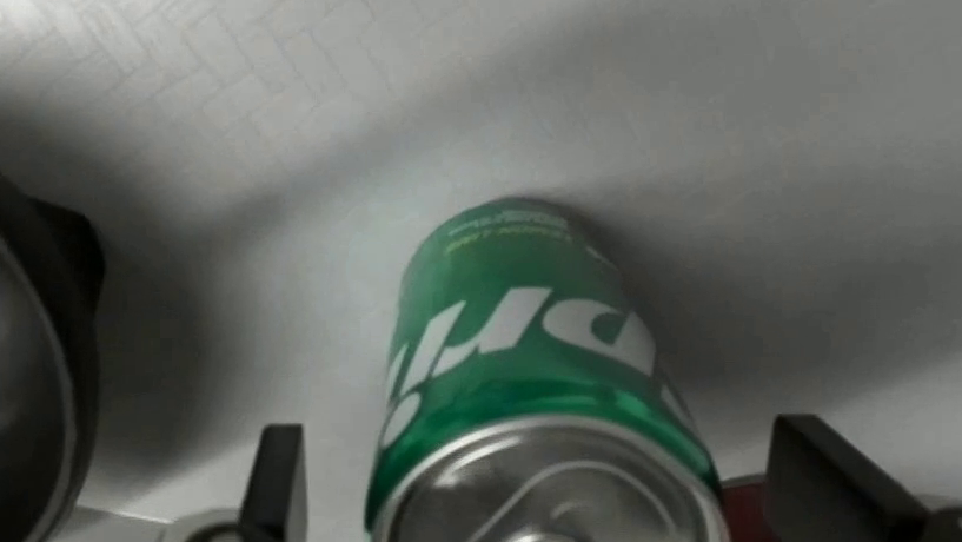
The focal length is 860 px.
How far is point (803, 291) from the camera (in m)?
0.217
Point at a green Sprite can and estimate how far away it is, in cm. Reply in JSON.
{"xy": [548, 529], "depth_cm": 13.1}
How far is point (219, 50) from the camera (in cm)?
20.2
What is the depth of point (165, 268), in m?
0.226
